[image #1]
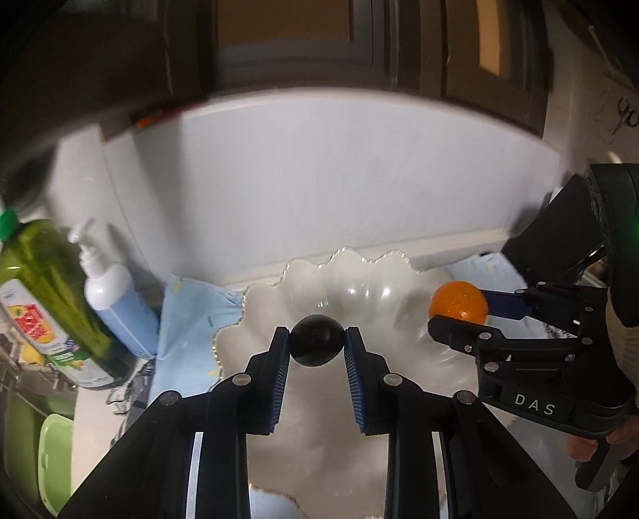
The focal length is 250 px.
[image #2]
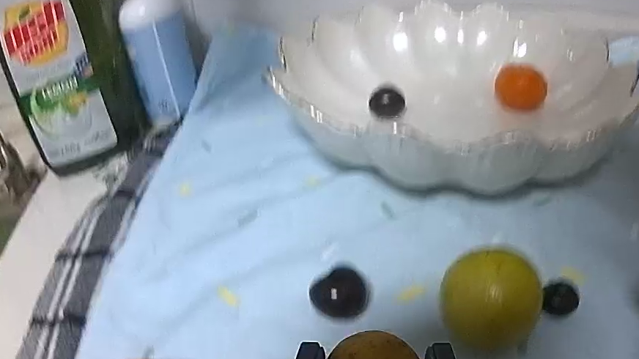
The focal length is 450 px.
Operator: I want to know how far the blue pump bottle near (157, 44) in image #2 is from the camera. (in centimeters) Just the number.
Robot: 33.3
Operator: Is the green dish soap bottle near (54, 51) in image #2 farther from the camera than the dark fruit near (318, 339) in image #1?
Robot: yes
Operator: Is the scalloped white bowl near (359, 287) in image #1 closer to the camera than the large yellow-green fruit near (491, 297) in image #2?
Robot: no
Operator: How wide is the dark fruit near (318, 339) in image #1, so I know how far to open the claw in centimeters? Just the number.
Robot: 2.8
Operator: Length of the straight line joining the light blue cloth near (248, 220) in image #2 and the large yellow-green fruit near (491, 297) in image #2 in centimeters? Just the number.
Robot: 16.4
